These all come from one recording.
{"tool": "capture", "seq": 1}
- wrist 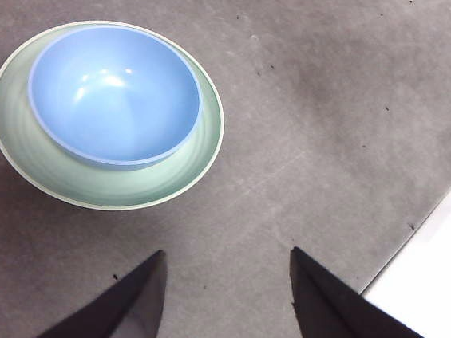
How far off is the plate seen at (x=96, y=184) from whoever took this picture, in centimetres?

31.0 centimeters

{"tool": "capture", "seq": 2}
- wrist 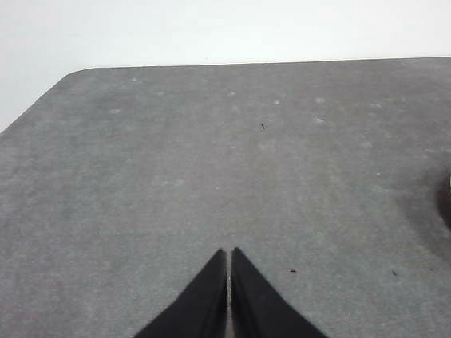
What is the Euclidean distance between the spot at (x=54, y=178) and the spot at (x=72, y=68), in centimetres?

39.9 centimeters

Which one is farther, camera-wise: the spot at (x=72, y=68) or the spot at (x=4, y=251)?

the spot at (x=72, y=68)

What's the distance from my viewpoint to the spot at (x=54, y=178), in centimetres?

38.0 centimeters

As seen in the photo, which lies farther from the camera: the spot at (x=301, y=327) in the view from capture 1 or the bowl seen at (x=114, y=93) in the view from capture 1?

the bowl seen at (x=114, y=93) in the view from capture 1

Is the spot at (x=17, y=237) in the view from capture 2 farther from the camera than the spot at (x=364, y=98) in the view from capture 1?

no

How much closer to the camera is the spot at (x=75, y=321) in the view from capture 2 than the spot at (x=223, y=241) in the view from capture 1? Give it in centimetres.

9.8 centimeters

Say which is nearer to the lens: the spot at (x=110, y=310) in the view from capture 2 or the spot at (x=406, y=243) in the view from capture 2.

the spot at (x=110, y=310) in the view from capture 2

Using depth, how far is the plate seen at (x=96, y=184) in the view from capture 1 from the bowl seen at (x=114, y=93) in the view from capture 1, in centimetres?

9.8 centimeters

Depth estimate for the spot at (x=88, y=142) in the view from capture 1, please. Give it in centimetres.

32.3 centimeters

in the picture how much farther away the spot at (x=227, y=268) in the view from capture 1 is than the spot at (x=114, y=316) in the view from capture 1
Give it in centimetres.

24.3 centimeters

